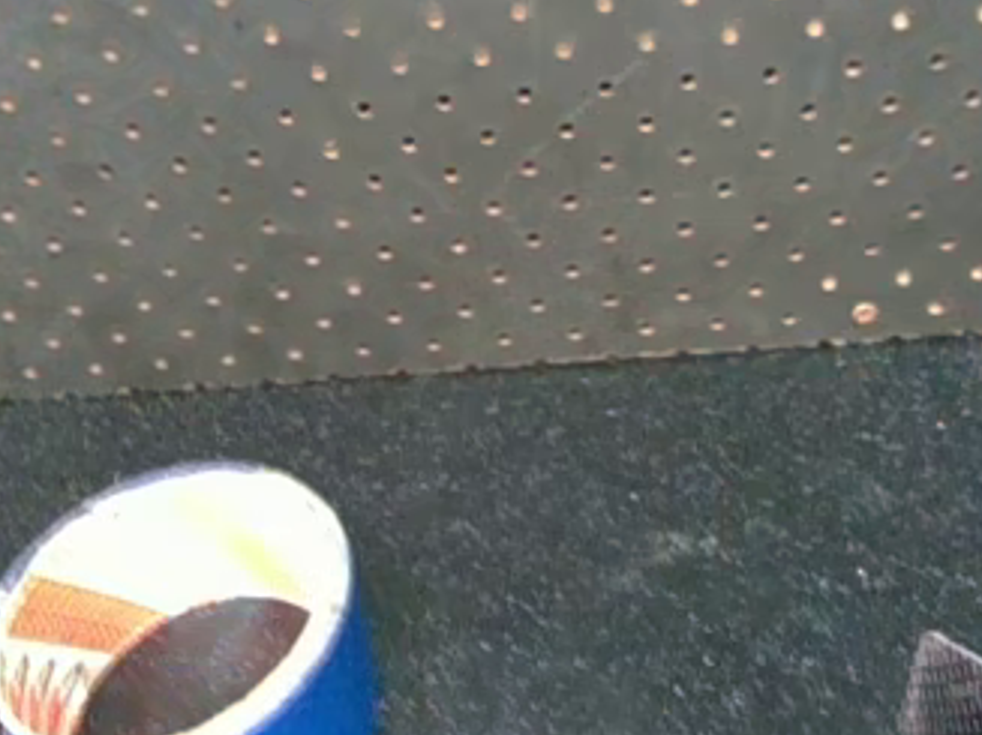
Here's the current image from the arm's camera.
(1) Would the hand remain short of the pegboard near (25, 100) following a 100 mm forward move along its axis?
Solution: yes
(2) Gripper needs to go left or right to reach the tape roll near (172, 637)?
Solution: left
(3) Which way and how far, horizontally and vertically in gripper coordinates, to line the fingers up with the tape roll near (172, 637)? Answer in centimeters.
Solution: left: 8.3 cm, down: 13.3 cm
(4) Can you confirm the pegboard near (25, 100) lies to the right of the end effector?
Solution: no
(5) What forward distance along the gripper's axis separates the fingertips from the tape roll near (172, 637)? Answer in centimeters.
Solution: 13.5 cm
